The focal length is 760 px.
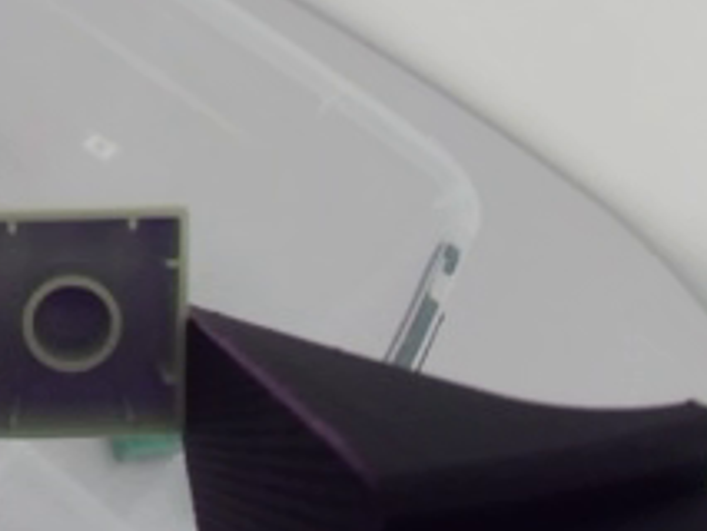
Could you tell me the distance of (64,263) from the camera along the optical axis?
9.5cm

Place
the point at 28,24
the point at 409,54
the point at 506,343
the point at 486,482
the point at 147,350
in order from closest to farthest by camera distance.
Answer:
the point at 486,482 → the point at 147,350 → the point at 28,24 → the point at 506,343 → the point at 409,54

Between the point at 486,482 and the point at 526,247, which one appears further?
the point at 526,247

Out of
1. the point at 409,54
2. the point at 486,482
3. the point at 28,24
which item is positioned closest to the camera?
the point at 486,482

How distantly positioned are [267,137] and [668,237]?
527 millimetres

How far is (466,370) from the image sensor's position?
47.9 centimetres

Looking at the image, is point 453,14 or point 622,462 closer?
point 622,462

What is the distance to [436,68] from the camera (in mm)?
639

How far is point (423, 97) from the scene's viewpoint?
62.7 cm

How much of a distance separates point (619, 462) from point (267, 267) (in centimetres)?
28.7

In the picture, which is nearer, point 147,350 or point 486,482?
point 486,482

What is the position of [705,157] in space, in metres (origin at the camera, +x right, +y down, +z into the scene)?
(0.323, -0.076, 0.624)

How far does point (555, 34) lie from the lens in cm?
59.0

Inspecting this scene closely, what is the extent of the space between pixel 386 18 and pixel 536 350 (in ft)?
0.979

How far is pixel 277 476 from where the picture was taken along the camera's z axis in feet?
0.223

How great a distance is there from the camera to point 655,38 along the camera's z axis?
566 mm

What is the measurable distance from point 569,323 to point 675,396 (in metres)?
0.128

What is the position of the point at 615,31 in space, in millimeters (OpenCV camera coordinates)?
(224, -172, 573)

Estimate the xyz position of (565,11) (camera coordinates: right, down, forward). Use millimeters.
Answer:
(182, -190, 573)

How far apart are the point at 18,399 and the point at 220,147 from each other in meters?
0.220

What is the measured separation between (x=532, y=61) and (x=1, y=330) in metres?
0.583

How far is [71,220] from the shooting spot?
96 mm

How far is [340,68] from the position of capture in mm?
596
